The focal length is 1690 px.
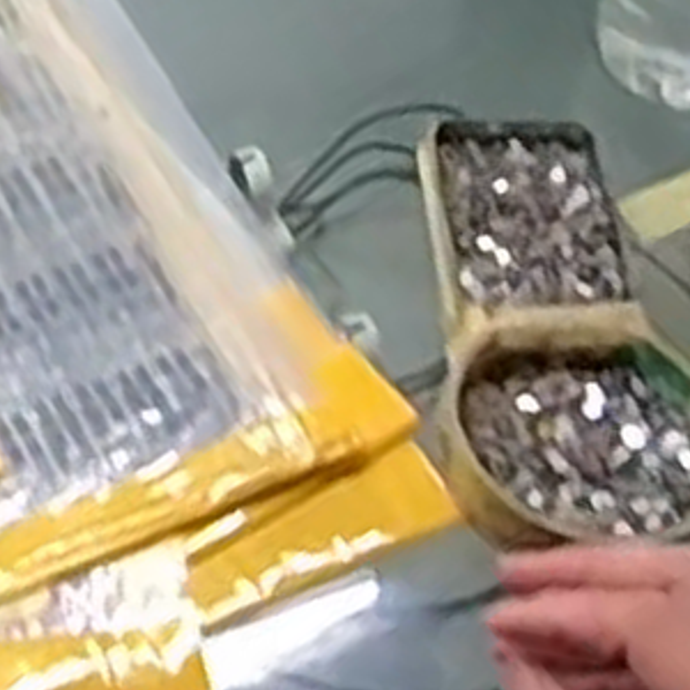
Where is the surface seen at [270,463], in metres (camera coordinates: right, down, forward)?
(-0.022, 0.034, 0.491)

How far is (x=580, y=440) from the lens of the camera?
20.41 inches

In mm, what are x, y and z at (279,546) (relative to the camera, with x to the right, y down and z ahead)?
(-19, 57, 486)

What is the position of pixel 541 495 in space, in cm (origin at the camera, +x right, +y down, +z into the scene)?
(5.7, 4.4, 50.8)

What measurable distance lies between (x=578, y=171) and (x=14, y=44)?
0.679 ft

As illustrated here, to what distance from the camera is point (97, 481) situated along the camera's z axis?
48.6cm

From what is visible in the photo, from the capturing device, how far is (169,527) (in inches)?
18.87

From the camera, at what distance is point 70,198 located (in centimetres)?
55.5

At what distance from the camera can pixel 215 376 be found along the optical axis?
0.513 meters

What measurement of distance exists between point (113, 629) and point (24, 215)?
155mm

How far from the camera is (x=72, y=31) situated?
2.014 ft

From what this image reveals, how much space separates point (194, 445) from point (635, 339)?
14.0 centimetres

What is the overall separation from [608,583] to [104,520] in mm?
138

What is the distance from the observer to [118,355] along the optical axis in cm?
51.5

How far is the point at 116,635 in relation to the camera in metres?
0.459

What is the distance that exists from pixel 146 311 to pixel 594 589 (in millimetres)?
169

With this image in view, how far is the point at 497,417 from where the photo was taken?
52.1 cm
